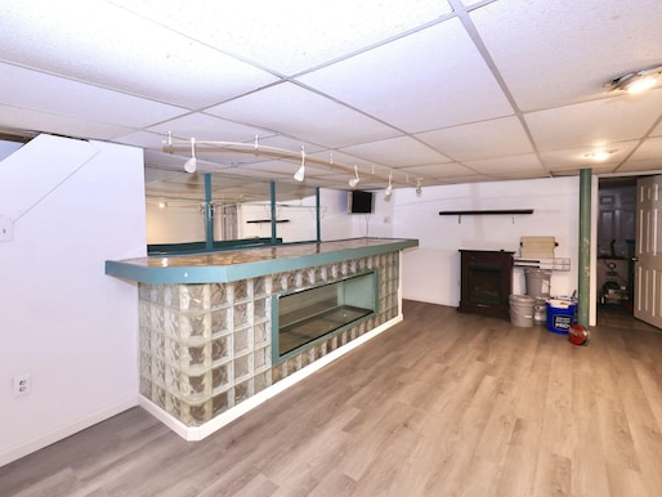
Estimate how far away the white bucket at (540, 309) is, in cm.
454.7
